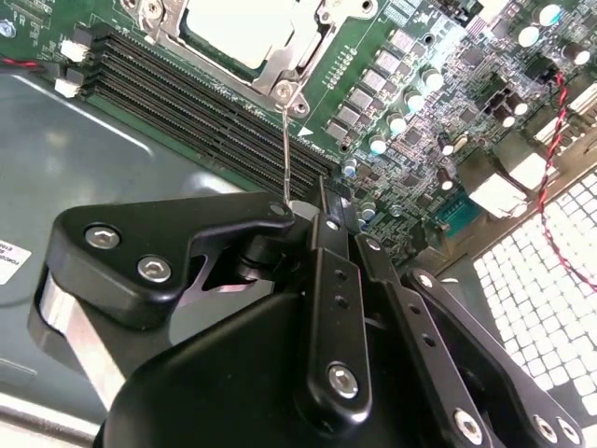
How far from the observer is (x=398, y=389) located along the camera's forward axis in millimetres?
76

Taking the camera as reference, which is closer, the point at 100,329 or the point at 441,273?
the point at 100,329

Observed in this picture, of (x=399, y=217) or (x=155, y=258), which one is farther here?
(x=399, y=217)

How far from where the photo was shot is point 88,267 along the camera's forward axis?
0.220 feet

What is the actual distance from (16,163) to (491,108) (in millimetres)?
216

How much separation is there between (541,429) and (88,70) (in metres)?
0.219

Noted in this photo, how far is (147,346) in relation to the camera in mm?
69

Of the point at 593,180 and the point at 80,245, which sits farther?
the point at 593,180

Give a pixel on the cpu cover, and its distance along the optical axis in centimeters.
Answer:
[308, 42], 16.7 centimeters

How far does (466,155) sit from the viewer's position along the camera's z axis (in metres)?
0.198

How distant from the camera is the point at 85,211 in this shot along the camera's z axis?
76 millimetres

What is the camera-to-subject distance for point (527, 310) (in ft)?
0.508

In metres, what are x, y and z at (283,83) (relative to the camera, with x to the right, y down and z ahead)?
(-0.007, -0.067, 0.179)

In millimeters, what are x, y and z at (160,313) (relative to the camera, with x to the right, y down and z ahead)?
(-26, 18, 71)

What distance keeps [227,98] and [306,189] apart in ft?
0.221

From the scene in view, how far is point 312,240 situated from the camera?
109 millimetres

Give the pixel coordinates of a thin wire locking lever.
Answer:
(286, 150)

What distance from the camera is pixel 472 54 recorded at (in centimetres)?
16.8

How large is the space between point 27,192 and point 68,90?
0.196ft
